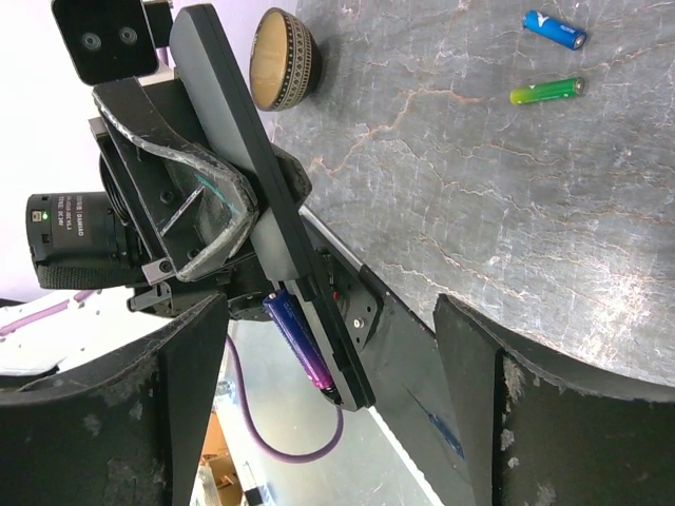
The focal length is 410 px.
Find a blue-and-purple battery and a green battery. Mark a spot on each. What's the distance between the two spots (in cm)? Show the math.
Blue-and-purple battery: pixel (280, 305), depth ~ 15.7 cm
Green battery: pixel (565, 89), depth ~ 24.0 cm
Offset across the image ~ 19.5 cm
Depth offset = 24.0 - 15.7 = 8.3 cm
Straight-line distance = sqrt(offset across the image**2 + depth offset**2) = sqrt(19.5**2 + 8.3**2) = 21.2 cm
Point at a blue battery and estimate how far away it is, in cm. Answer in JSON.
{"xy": [571, 37], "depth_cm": 23.6}
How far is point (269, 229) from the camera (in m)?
0.143
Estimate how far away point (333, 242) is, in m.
0.476
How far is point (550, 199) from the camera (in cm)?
26.0
